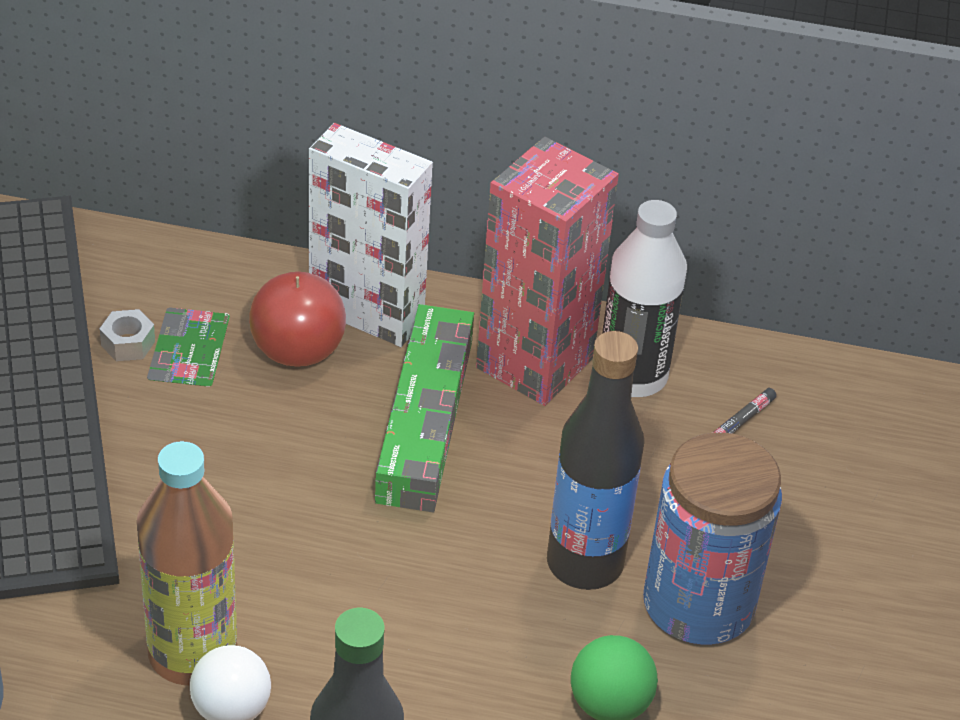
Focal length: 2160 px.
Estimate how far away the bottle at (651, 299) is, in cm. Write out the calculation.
Real span ≈ 5.8 cm
Opposite edges: (608, 293), (680, 303)
Span in pixels = √((680 - 608)² + (303 - 293)²) = 73 px
Depth = focal length × real span / span in pixels = 2160 × 5.8 / 73 = 171.6 cm
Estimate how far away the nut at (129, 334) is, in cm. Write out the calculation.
Real span ≈ 4.4 cm
Opposite edges: (100, 337), (154, 333)
Span in pixels = √((154 - 100)² + (337 - 333)²) = 54 px
Depth = focal length × real span / span in pixels = 2160 × 4.4 / 54 = 176.0 cm
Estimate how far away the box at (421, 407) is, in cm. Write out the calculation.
Real span ≈ 5.0 cm
Opposite edges: (394, 401), (455, 415)
Span in pixels = √((455 - 394)² + (415 - 401)²) = 63 px
Depth = focal length × real span / span in pixels = 2160 × 5.0 / 63 = 171.4 cm
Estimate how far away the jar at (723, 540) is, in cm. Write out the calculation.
Real span ≈ 8.3 cm
Opposite edges: (655, 525), (769, 551)
Span in pixels = √((769 - 655)² + (551 - 525)²) = 117 px
Depth = focal length × real span / span in pixels = 2160 × 8.3 / 117 = 153.2 cm
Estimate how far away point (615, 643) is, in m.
1.524
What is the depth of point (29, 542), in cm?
161.4
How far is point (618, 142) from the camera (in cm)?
210.3
